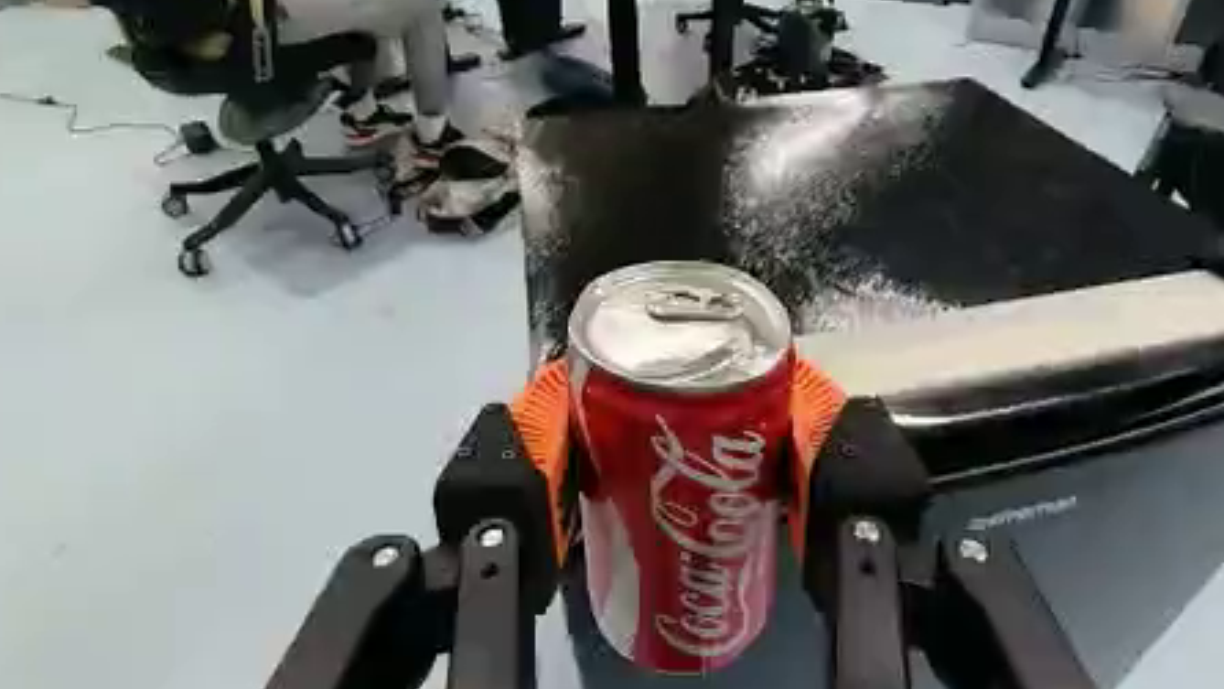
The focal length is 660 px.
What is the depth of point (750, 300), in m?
0.169
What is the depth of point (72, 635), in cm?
100.4
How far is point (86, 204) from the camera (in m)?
2.099
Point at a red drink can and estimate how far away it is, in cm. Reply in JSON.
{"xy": [684, 363], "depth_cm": 14.8}
